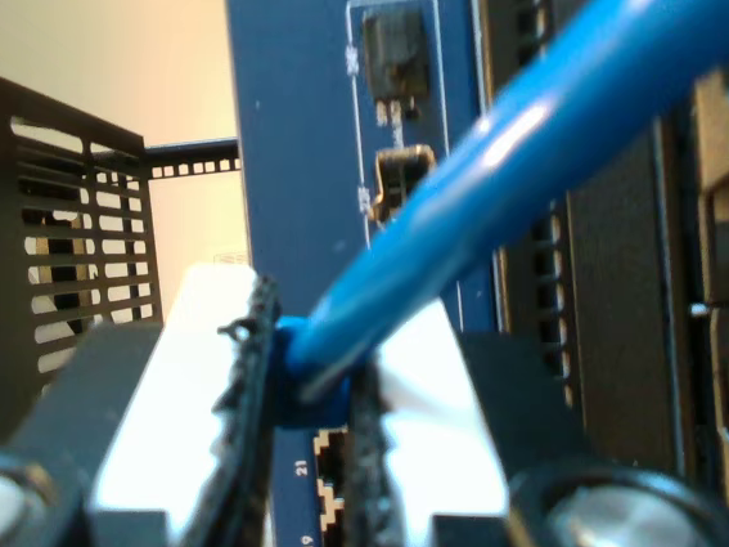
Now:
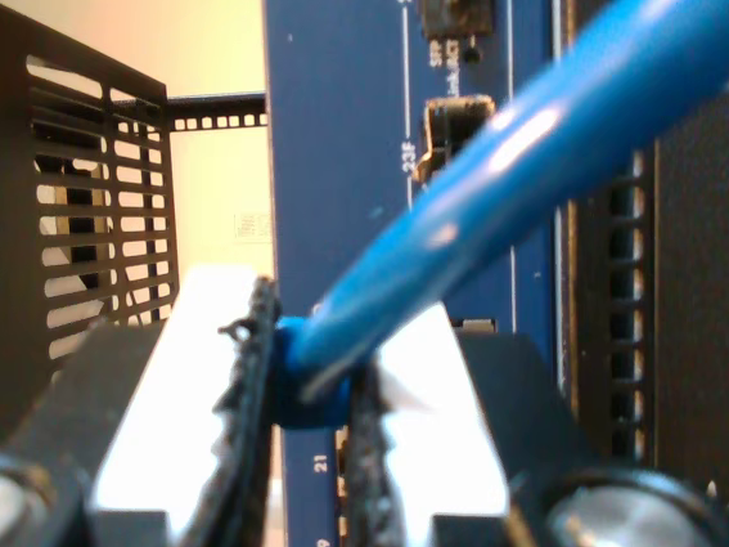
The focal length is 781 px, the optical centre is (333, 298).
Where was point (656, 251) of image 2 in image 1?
[573, 268]
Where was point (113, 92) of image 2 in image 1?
[93, 145]
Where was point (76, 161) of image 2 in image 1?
[59, 213]
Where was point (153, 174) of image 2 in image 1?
[134, 221]
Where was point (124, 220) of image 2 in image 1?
[107, 267]
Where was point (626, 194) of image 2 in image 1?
[546, 222]
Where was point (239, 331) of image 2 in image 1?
moved
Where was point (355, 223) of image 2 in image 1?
[322, 257]
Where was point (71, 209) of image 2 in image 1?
[53, 258]
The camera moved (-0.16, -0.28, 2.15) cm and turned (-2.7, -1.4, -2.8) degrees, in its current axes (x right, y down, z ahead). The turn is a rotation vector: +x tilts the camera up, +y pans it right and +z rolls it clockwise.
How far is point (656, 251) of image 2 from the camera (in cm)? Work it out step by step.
Same point in image 1: (573, 268)
Lens distortion: small
With the camera's turn undone = (573, 268) rotated by (2.7, 1.4, 2.8) degrees = (597, 243)
Shift in x = 597 − 656 = -59 px
Pixels from centre = 597 − 333 = 264 px
Depth = (focal length × move right − pixels from centre × move ahead) ÷ shift = (781 × (-0.16) − 264 × 2.15) ÷ (-59) = (-124.96 − 567.6) ÷ (-59) = -692.56 ÷ (-59) = 11.7 cm
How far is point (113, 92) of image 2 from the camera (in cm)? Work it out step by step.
Same point in image 1: (93, 145)
Lens distortion: small
With the camera's turn undone = (93, 145) rotated by (2.7, 1.4, 2.8) degrees = (120, 96)
Shift in x = 120 − 113 = 7 px, too small to triangulate
Estimated depth ≈ 50.8 cm
